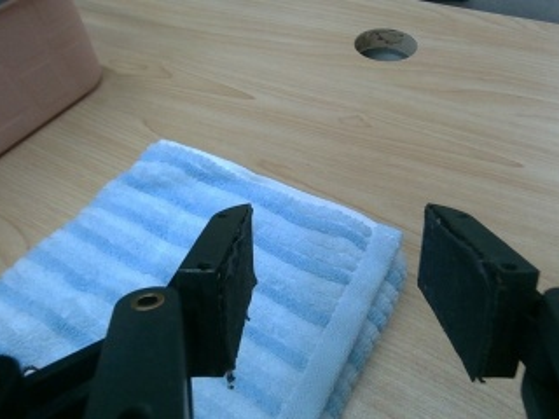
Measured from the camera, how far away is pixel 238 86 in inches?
10.83

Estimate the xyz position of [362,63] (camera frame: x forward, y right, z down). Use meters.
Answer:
(0.281, 0.063, -0.110)

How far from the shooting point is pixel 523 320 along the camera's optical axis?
6.8 centimetres

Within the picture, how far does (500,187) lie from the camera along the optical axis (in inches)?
7.87

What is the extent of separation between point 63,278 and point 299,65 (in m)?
0.212

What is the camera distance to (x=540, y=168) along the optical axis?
0.205 meters

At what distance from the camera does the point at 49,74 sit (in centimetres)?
24.9

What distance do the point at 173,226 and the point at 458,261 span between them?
136 mm

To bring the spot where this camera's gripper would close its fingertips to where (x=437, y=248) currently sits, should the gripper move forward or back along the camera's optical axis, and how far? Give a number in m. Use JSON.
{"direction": "back", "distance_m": 0.021}

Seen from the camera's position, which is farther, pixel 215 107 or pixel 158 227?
pixel 215 107

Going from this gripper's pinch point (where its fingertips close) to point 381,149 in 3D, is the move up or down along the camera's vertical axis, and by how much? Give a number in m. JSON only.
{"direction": "up", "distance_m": 0.043}

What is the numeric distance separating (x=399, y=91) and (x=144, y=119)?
0.572ft

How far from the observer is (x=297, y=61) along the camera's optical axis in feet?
0.947

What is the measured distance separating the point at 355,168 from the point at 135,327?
17.4 cm

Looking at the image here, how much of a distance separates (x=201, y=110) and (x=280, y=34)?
0.365 ft

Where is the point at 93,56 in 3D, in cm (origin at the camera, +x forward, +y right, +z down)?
(27.6, -13.1, -10.8)

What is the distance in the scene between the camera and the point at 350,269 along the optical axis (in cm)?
15.3

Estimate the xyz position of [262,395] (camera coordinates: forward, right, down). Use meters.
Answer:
(0.136, -0.006, 0.067)

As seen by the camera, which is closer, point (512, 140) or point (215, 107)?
point (512, 140)

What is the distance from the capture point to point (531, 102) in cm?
24.1

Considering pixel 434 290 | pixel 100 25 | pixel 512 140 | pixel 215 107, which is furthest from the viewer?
pixel 100 25

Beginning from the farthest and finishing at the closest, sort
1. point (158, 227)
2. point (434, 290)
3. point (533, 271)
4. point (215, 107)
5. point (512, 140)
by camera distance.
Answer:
point (215, 107), point (512, 140), point (158, 227), point (434, 290), point (533, 271)

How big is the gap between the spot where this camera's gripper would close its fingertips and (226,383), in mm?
74

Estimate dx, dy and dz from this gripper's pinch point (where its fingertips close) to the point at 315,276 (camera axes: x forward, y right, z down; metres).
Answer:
(0.047, -0.001, 0.022)

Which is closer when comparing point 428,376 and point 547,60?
point 428,376

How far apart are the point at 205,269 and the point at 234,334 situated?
1.7cm

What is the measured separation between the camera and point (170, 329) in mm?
62
